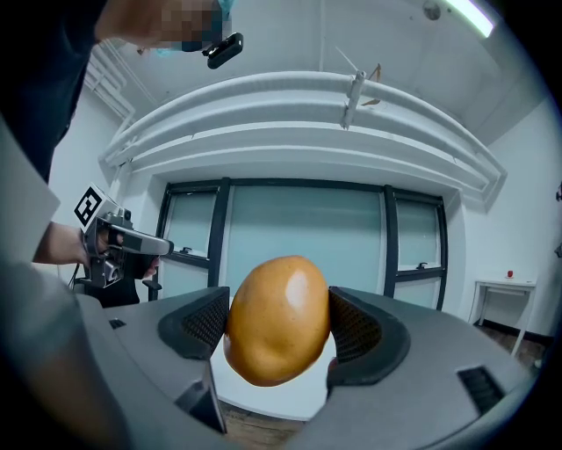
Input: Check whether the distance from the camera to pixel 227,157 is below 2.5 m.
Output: yes
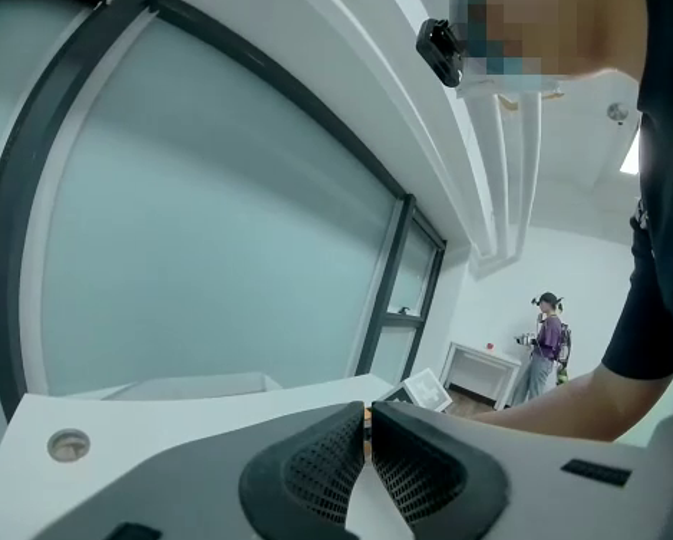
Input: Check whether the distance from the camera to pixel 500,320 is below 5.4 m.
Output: yes
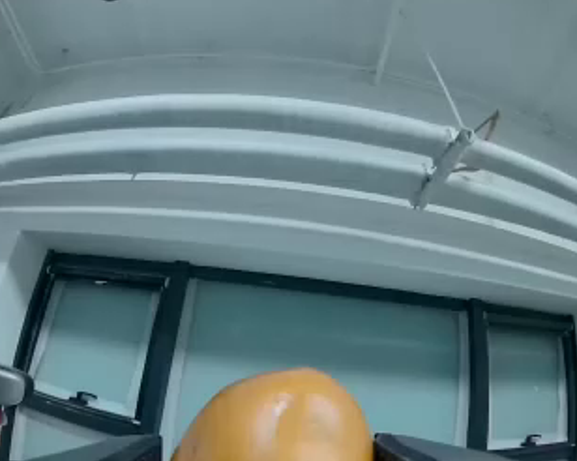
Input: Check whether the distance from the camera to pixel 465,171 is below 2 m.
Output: yes
